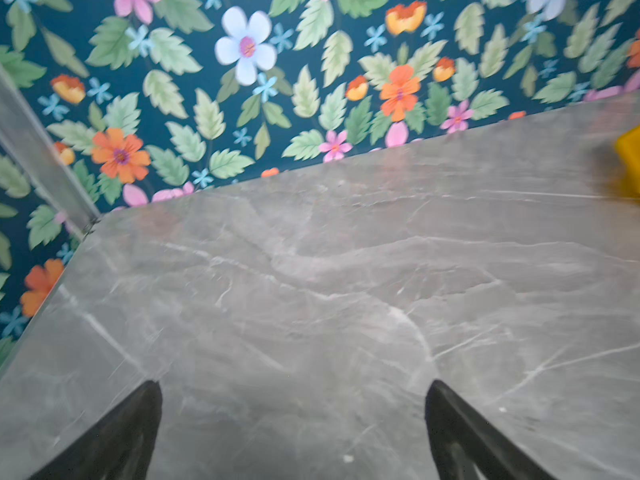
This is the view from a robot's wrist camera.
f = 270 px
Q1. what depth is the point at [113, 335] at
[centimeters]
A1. about 25.5 centimeters

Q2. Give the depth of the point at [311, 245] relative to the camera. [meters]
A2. about 0.330 meters

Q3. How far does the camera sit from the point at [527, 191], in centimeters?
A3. about 37.4 centimeters

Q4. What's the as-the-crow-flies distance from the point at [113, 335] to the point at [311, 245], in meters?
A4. about 0.228 meters

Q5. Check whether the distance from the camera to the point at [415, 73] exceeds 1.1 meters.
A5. no

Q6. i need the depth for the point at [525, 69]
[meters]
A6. about 0.527 meters

